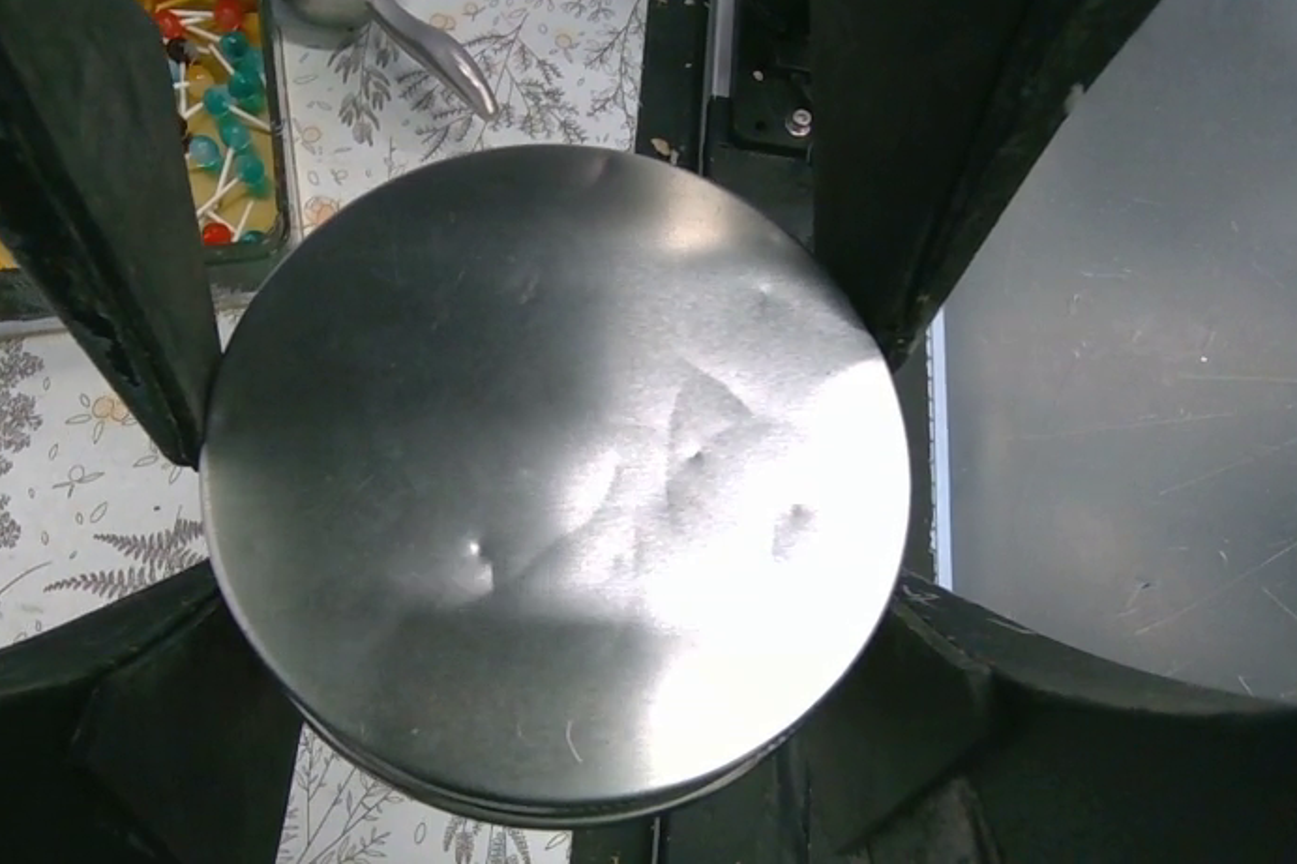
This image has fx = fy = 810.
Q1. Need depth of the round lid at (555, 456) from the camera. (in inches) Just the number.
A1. 3.6

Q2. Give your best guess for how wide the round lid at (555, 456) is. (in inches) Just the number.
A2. 3.1

